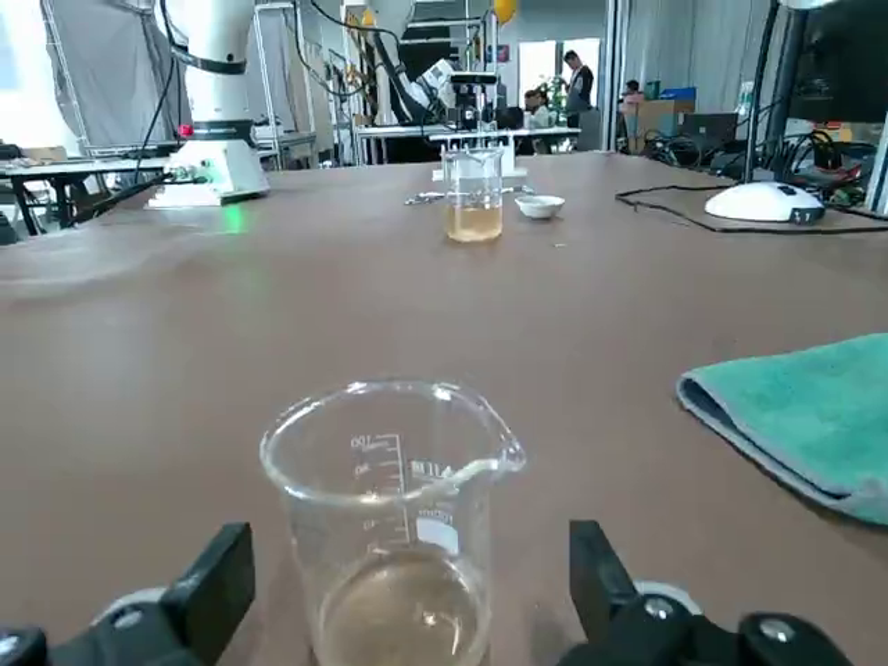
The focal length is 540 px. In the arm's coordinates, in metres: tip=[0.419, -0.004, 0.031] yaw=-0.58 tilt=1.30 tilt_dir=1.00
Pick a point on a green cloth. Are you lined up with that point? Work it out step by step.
Green cloth: at (806, 412)
Going straight down, the gripper lands at: (422, 599)
Gap right in the image ≈ 0.171 m
Gap up in the image ≈ 0.087 m
Image right, in the arm's axes = (cos(yaw), sin(yaw)) = (cos(-0.58), sin(-0.58)) = (0.836, -0.548)
Image up, in the arm's axes = (-sin(yaw), cos(yaw)) = (0.548, 0.836)
Move = gap right × image right + gap up × image up = 0.171 × (0.836, -0.548) + 0.087 × (0.548, 0.836) = (0.191, -0.021) m
Target = tip + move = (0.419, -0.004) + (0.191, -0.021) = (0.610, -0.025) m
Length of the move = √(0.191² + (-0.021)²) = 0.192 m
Lined up (within 0.02 m)? 0.192 ≥ 0.02, so no
